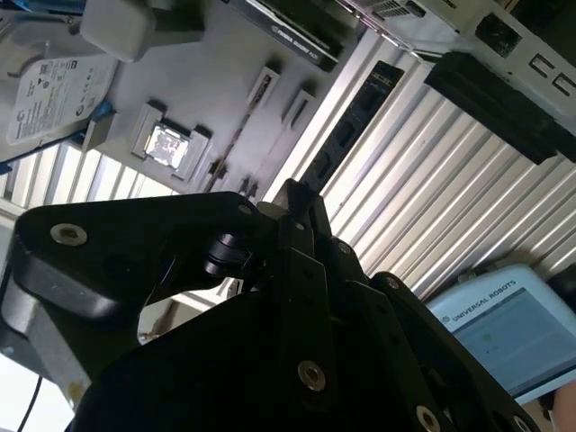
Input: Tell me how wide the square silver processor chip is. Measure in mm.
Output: 35 mm
